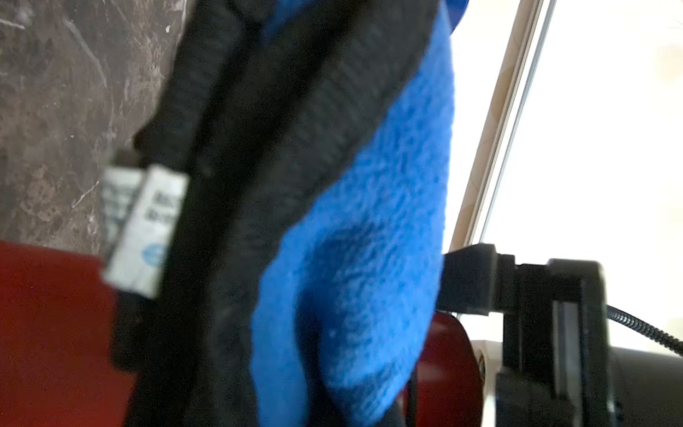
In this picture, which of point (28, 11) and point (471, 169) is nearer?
point (28, 11)

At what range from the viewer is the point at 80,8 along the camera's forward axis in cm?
16.8

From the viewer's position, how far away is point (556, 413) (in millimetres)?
86

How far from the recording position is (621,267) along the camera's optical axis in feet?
1.88

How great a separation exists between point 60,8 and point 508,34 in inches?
22.02

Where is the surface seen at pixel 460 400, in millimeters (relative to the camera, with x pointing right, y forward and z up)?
(46, 118, -66)

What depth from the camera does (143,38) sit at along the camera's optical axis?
0.720ft

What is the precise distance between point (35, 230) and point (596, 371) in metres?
0.25

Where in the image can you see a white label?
(140,234)

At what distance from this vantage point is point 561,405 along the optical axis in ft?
0.28

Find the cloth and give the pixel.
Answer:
(370,216)

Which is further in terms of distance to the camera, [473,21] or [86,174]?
[473,21]

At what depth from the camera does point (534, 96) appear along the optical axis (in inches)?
20.02

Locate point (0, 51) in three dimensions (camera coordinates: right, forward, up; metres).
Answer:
(-0.144, 0.137, 0.064)

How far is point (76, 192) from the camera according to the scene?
0.20 m

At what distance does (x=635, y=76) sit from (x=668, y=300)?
417mm

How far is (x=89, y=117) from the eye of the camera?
0.627 ft

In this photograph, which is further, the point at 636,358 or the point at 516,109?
the point at 516,109

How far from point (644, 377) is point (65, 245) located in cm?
28.1
